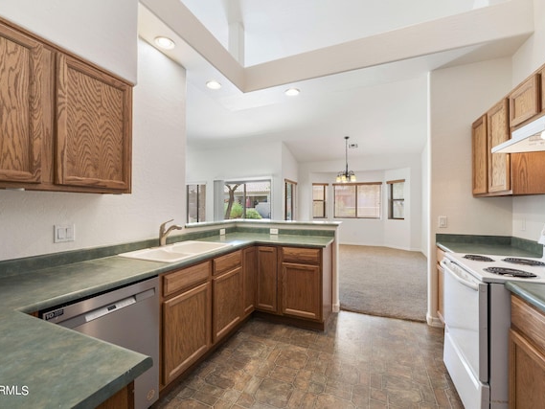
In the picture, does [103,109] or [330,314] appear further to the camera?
[330,314]

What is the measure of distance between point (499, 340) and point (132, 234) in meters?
2.55

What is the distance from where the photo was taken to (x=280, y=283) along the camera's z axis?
2.65 m

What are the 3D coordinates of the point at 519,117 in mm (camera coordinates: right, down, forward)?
(1827, -646, 1894)

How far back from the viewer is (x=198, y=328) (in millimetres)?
1914

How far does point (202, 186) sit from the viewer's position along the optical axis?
7045 millimetres

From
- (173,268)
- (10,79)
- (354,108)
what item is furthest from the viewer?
(354,108)

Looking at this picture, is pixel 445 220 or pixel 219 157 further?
pixel 219 157

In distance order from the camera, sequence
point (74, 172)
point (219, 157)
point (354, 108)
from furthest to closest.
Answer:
point (219, 157)
point (354, 108)
point (74, 172)

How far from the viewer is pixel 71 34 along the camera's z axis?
135 centimetres

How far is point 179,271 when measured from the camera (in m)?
1.72

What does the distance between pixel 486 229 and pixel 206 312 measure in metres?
2.85

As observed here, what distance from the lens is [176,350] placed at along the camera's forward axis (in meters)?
1.70

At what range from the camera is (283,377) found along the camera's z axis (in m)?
1.88

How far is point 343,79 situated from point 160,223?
250 cm

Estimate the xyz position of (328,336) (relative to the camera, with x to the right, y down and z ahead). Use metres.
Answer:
(0.55, 1.31, 2.48)

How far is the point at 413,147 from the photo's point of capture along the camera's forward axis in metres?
6.46

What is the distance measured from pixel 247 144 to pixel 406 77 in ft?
13.6

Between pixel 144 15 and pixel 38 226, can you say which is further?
pixel 144 15

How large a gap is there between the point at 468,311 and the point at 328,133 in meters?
4.91

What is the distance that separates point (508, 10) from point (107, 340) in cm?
385

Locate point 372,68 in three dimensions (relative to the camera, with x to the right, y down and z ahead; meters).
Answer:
(1.02, -1.40, 2.58)

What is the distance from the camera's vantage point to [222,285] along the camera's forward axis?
221 cm
